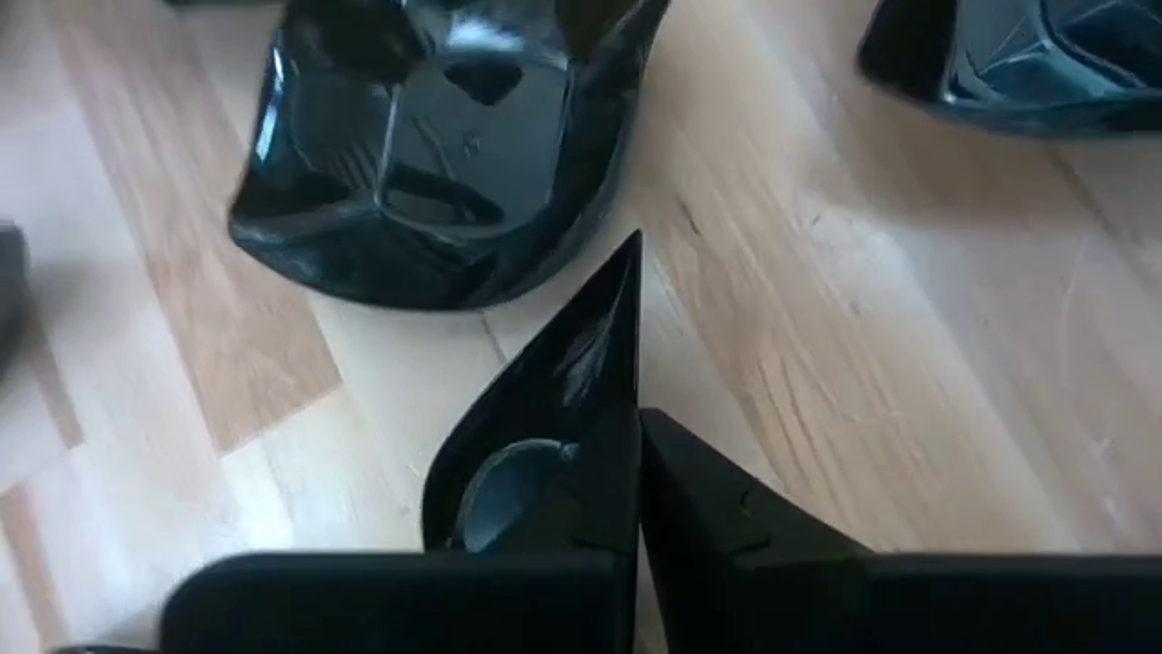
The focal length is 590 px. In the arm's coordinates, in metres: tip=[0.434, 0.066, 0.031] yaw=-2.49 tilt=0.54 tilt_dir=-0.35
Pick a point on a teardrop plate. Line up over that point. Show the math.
Teardrop plate: pixel (565, 389)
Spot straight below the gripper: (661, 421)
Offset right in the image ≈ -0.017 m
Offset up in the image ≈ 0.008 m
Image right, in the arm's axes = (cos(yaw), sin(yaw)) = (cos(-2.49), sin(-2.49)) = (-0.795, -0.606)
Image up, in the arm's axes = (-sin(yaw), cos(yaw)) = (0.606, -0.795)
Move = offset right × image right + offset up × image up = -0.017 × (-0.795, -0.606) + 0.008 × (0.606, -0.795) = (0.018, 0.004) m
Target = tip + move = (0.434, 0.066) + (0.018, 0.004) = (0.452, 0.070) m
Distance to move = √(0.018² + 0.004²) = 0.018 m
Lined up before moving (within 0.02 m)? 0.018 < 0.02, so yes
